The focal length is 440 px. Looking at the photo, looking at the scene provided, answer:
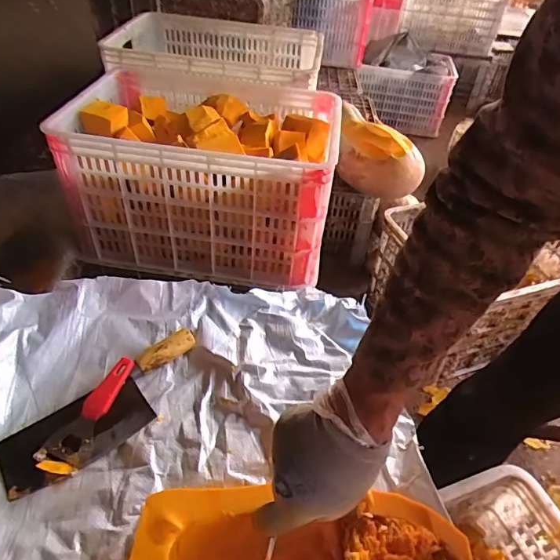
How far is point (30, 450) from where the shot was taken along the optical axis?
530 millimetres

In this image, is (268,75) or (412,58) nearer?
(268,75)

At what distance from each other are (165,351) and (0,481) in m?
0.227

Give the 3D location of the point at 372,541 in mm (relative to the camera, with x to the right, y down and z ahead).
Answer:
(84, 236, 398)

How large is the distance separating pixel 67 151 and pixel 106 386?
41.0 centimetres

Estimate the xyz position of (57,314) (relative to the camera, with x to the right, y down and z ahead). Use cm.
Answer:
(-31.6, 5.0, 63.2)

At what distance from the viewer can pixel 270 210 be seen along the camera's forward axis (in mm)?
799

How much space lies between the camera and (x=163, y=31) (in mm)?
1121

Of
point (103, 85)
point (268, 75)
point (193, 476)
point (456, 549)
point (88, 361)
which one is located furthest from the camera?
point (268, 75)

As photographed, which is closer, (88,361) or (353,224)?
(88,361)

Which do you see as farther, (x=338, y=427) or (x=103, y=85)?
(x=103, y=85)

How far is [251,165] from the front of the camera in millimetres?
722

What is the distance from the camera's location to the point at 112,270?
3.047 ft

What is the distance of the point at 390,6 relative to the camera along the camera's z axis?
91.63 inches

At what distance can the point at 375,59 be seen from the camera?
2098 mm

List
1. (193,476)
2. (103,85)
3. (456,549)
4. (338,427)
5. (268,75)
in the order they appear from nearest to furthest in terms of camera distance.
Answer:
1. (338,427)
2. (456,549)
3. (193,476)
4. (103,85)
5. (268,75)

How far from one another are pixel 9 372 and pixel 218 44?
3.367 feet

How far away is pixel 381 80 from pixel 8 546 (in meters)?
2.164

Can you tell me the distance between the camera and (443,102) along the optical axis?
2.127 m

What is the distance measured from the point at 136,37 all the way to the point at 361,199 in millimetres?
699

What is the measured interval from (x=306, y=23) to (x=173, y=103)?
1.093 meters

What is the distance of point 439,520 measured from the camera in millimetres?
412

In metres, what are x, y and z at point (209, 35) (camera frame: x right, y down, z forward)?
(-0.194, -0.669, 1.195)
